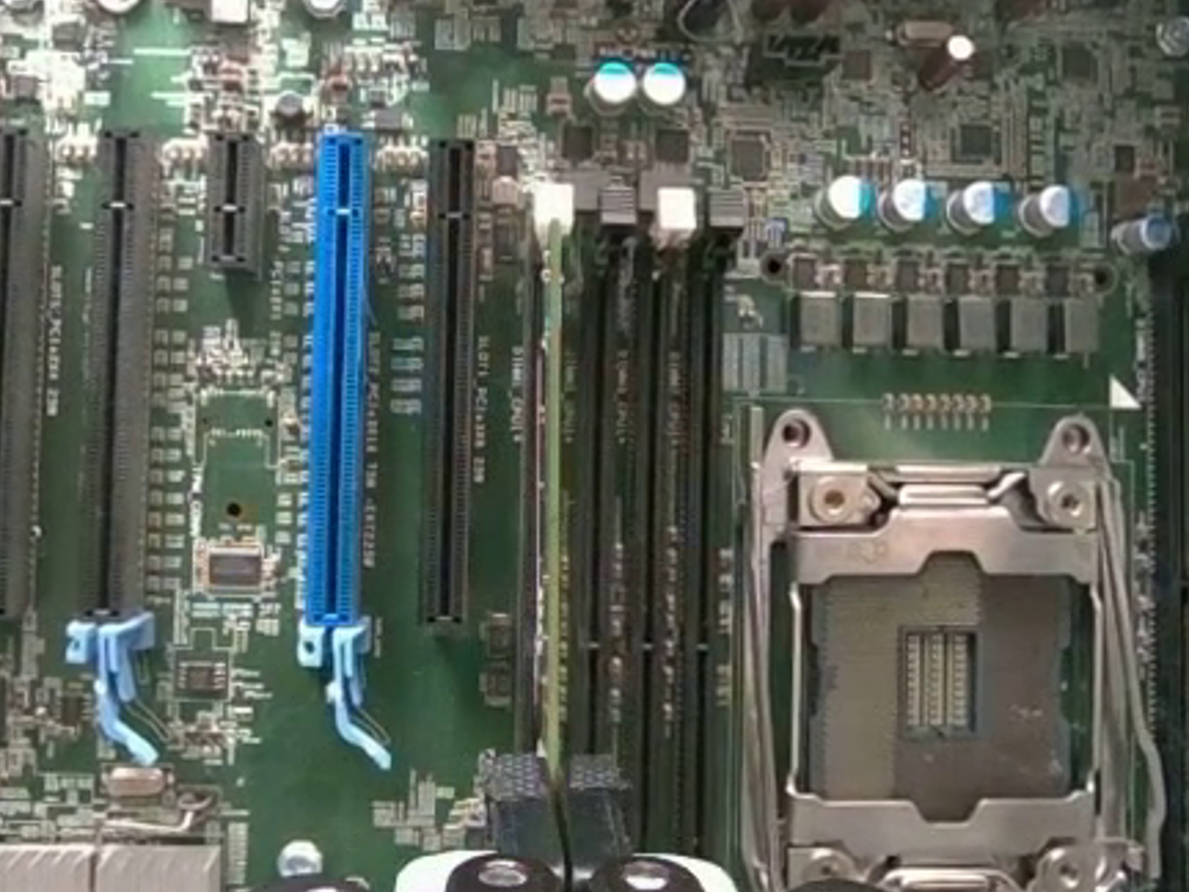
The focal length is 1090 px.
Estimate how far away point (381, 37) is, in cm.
21.2
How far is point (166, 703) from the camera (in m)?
0.204
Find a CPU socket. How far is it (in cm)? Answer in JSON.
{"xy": [961, 689], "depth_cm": 20.8}
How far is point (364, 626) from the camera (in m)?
0.201
